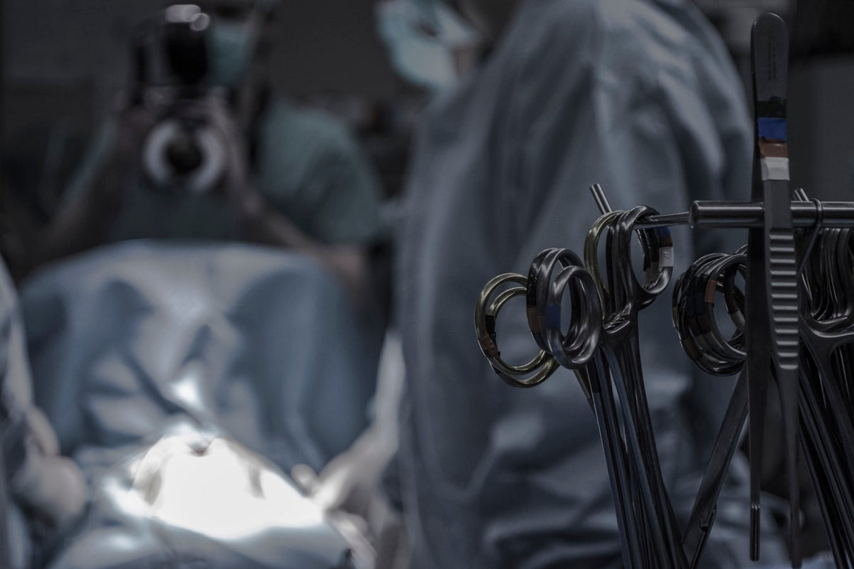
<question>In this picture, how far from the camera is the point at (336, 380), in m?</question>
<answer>2.04 metres</answer>
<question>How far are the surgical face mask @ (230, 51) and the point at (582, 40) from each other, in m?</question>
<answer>1.32 metres</answer>
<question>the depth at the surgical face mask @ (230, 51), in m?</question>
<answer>2.56 metres</answer>
